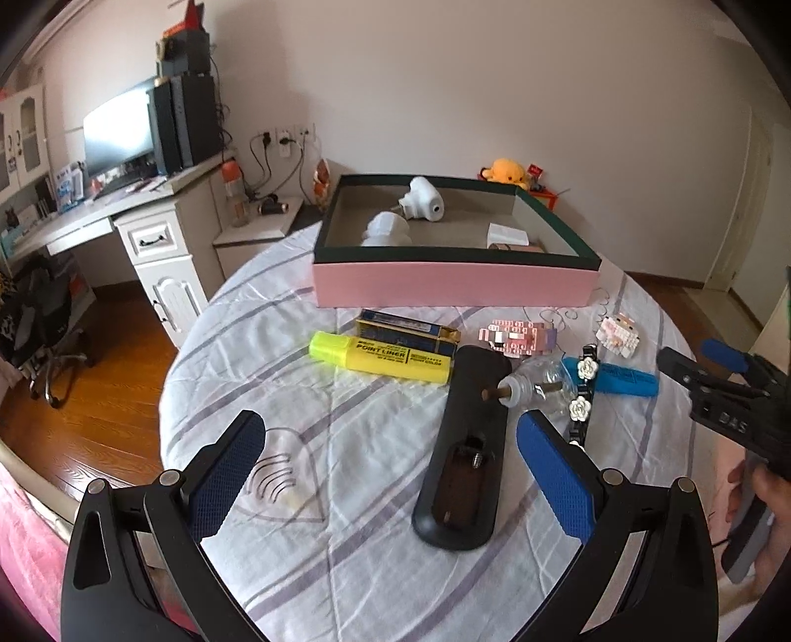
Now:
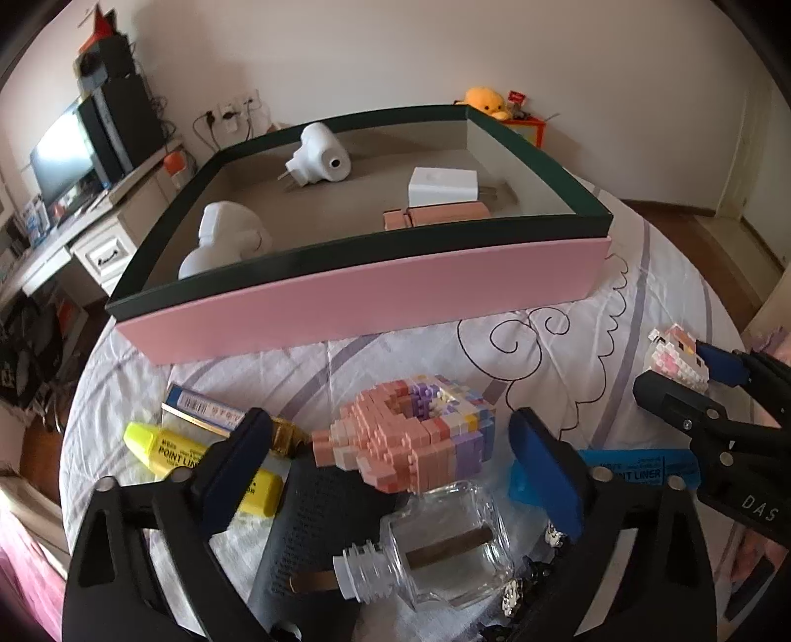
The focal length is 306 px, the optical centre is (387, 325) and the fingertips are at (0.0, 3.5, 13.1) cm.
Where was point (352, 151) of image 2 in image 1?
[444, 203]
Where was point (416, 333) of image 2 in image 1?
[503, 308]
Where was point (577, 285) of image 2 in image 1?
[581, 298]
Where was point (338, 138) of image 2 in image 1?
[438, 191]
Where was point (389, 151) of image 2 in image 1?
[462, 208]
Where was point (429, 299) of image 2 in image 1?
[514, 289]
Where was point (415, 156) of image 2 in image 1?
[478, 215]
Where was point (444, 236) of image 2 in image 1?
[521, 257]
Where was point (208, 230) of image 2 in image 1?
[386, 227]
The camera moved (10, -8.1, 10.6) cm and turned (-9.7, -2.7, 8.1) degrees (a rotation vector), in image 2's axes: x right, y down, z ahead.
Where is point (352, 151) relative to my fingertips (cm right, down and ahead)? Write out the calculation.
Match in image 1: (444, 203)
Lens distortion: too large to triangulate
Depth by eye: about 28.1 cm
Right of the camera: about -3.7 cm
Down from the camera: about -18.1 cm
Offset = (right, down, depth) - fingertips = (-3.7, -18.1, 28.1) - (0.0, 3.5, 13.1) = (-3.7, -21.6, 15.0) cm
Between the fingers? no
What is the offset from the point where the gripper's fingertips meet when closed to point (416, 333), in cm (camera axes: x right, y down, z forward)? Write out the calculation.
Match in image 1: (503, 308)
Lens distortion: too large to triangulate
Depth by eye: about 15.3 cm
Right of the camera = (x - centre x) * depth / focal length = (416 - 387) * 15.3 / 306 = 1.5 cm
Down from the camera = (y - centre y) * depth / focal length = (333 - 325) * 15.3 / 306 = 0.4 cm
Offset = (right, down, depth) - fingertips = (1.5, 0.4, 15.3) - (0.0, 3.5, 13.1) = (1.5, -3.1, 2.2) cm
Between the fingers? no
